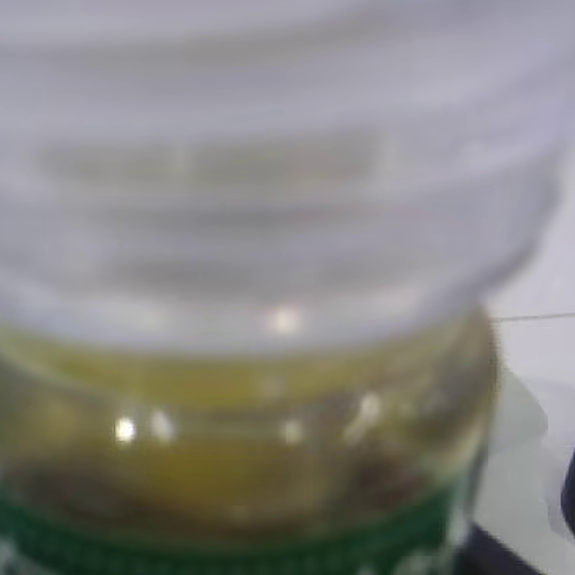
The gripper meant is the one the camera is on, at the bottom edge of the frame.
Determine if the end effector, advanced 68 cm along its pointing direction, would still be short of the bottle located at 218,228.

No

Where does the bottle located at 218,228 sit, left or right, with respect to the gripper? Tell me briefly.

The bottle located at 218,228 lies to the gripper's right.

